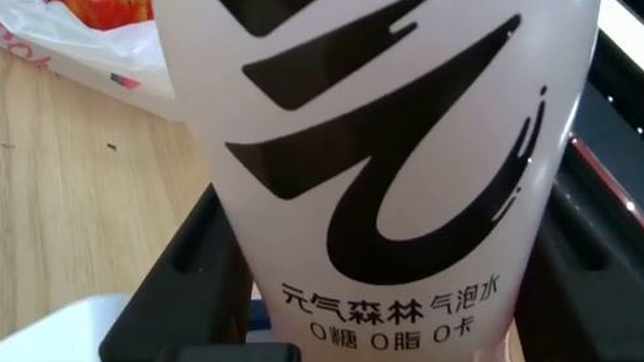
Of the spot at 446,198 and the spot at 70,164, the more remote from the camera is the spot at 70,164.
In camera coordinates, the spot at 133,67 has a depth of 21 cm.
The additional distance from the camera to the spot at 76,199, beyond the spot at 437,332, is 13 cm.
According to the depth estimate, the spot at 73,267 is 19 cm from the camera.
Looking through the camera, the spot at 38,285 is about 17 cm away.
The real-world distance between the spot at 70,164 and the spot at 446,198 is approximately 21 cm.
